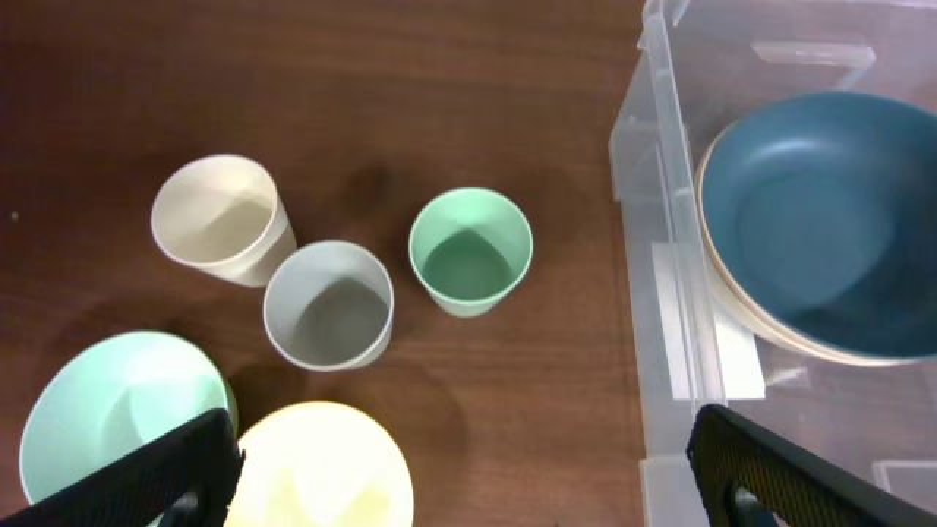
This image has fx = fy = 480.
Which direction along each gripper axis, and how far, to get the fingertips on the yellow bowl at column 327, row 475 (centimeters)? Use signs: + is left and up and forward.

+9.8, -20.0, +15.7

Pick whichever of the green cup at column 470, row 234 and the container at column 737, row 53 is closer to the fingertips.

green cup

